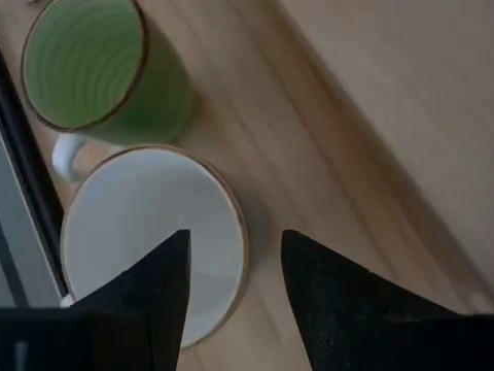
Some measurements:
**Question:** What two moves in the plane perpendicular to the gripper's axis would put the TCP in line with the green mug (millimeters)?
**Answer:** 67 left, 45 up

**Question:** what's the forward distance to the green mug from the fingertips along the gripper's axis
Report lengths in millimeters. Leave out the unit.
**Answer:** 91

